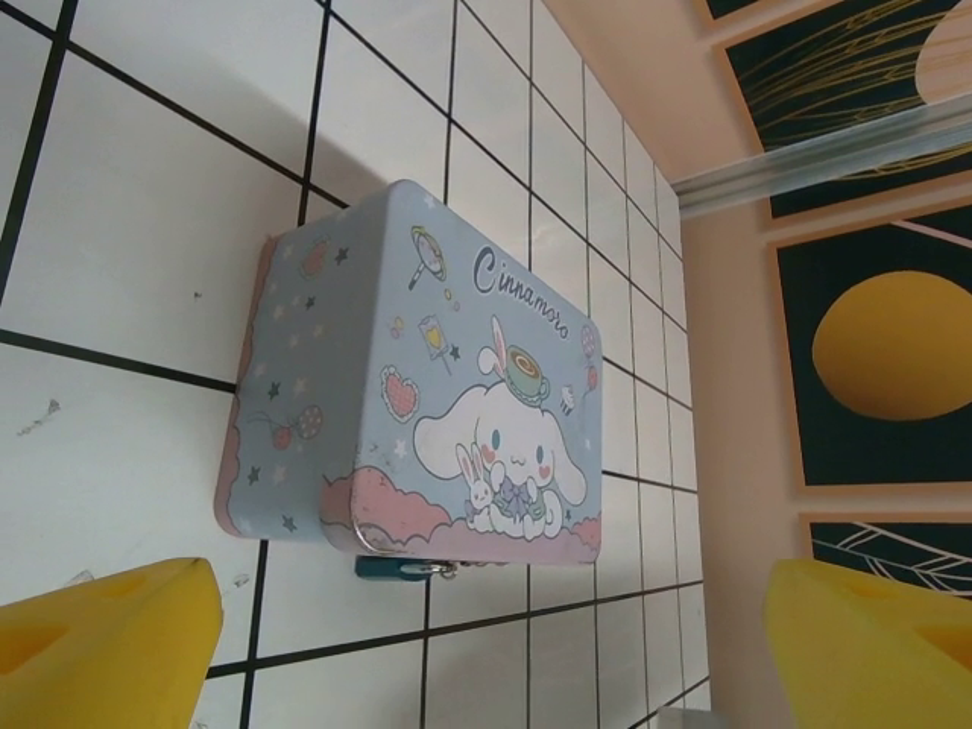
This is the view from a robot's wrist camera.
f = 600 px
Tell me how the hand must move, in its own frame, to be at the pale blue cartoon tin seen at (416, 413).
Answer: 24 millimetres to the left, 31 millimetres down, 104 millimetres forward
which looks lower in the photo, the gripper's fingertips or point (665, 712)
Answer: Point (665, 712)
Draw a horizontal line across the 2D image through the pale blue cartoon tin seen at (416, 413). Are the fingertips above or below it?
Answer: Below
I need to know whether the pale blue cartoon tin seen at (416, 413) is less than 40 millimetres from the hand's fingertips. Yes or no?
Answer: No
